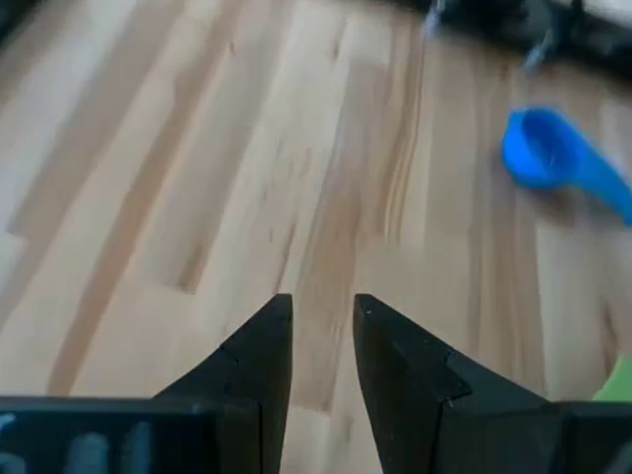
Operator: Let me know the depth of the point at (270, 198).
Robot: 11.3 in.
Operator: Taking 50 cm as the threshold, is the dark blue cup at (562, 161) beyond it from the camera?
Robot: No.
